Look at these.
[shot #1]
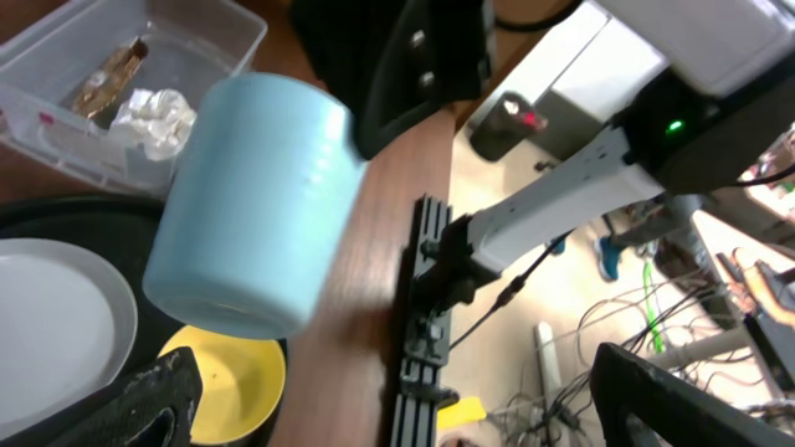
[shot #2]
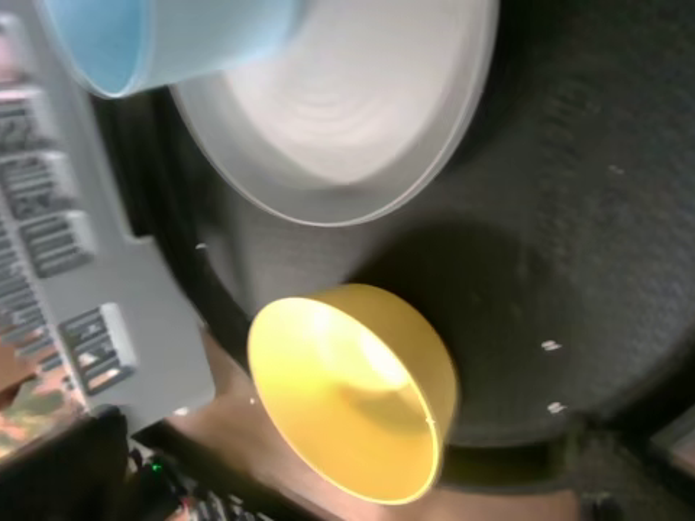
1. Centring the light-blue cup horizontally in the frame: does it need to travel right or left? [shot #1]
Right.
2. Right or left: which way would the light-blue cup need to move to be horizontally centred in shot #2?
Right.
